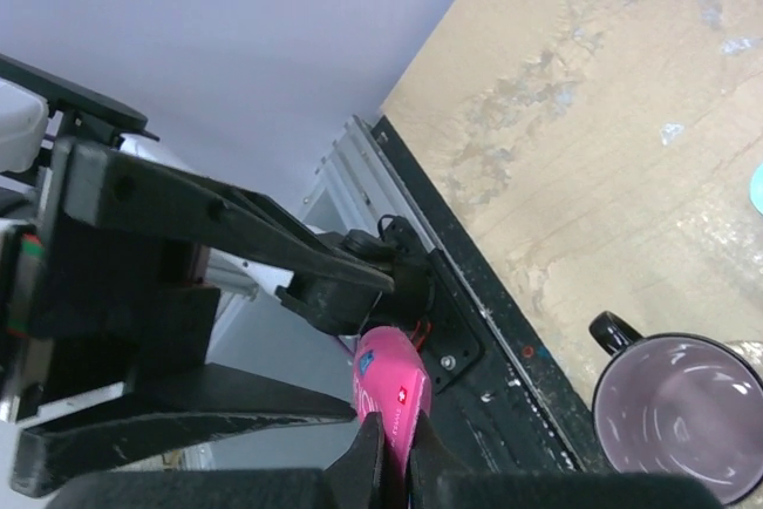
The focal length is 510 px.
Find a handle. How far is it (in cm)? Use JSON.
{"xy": [613, 333], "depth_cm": 30.0}
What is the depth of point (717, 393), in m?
0.312
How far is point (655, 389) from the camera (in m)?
0.324
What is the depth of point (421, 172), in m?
0.577
